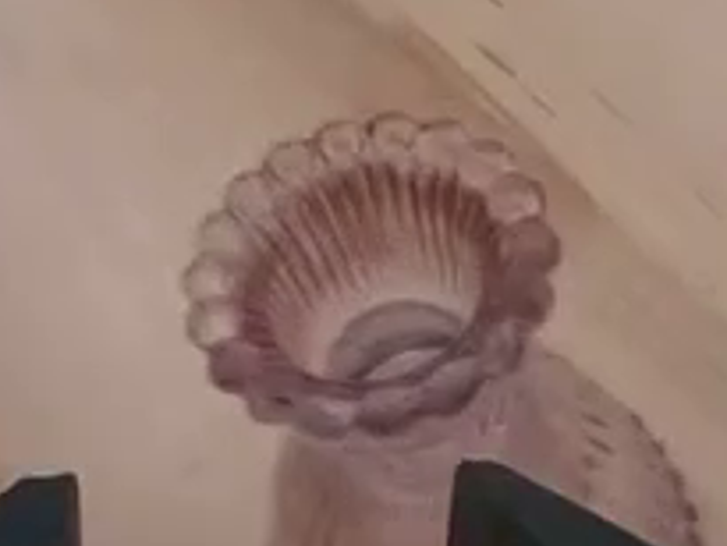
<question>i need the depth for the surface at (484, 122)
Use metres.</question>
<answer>0.242 m</answer>
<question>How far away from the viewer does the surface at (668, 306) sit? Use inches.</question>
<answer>8.3 in</answer>
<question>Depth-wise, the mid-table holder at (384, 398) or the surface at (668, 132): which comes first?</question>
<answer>the mid-table holder at (384, 398)</answer>
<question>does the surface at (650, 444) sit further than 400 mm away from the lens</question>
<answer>no</answer>
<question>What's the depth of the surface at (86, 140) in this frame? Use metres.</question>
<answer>0.265 m</answer>
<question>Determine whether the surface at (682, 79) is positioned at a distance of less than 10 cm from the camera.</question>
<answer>no</answer>
